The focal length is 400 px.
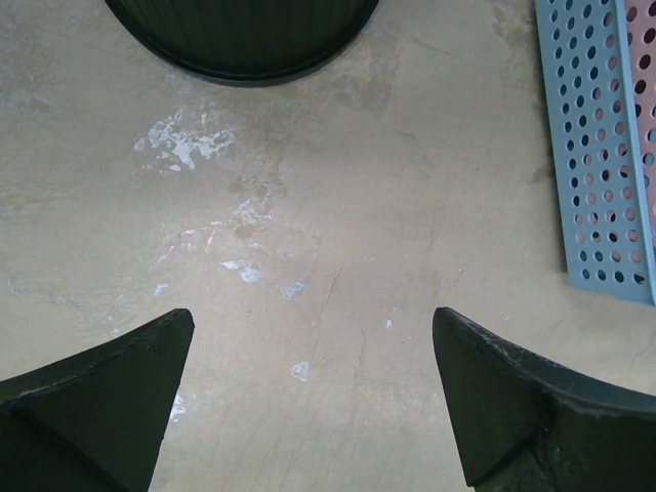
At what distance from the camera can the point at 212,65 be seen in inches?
11.95

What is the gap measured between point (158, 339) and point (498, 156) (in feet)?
1.070

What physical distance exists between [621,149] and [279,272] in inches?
10.62

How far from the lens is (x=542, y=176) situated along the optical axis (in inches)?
14.06

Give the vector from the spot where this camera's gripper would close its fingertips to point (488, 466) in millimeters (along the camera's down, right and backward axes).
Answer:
(28, 46, 52)

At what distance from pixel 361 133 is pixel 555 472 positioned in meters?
0.302

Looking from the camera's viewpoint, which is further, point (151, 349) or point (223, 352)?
point (223, 352)

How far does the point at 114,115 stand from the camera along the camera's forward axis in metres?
0.314

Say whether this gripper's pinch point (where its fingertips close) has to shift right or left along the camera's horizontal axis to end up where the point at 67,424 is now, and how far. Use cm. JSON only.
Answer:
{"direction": "left", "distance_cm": 4.4}

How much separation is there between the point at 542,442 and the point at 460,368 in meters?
0.044

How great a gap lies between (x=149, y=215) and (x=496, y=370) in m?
0.298

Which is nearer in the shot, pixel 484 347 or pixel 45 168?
pixel 484 347

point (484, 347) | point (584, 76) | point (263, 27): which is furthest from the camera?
point (584, 76)

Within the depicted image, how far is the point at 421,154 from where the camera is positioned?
344mm

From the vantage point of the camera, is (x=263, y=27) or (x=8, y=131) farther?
(x=8, y=131)

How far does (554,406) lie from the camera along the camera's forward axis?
0.225 ft

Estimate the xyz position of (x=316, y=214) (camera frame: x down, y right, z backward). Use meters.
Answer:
(-0.029, -0.014, -0.334)

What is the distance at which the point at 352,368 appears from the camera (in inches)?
13.43

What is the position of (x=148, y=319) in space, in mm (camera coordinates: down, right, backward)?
(56, -150, -321)

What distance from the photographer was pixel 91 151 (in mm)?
312

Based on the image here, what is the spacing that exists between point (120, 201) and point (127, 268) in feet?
0.175

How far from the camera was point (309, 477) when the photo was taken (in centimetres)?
33.9

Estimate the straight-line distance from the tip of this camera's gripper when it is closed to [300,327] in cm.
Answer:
19.2

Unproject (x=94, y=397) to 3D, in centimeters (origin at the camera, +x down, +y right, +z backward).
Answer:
(3.2, -5.2, -8.6)

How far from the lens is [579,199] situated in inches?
12.97

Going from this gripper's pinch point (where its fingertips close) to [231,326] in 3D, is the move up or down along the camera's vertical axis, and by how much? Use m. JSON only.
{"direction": "down", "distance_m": 0.038}

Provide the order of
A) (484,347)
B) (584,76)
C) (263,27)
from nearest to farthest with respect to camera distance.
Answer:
(484,347), (263,27), (584,76)
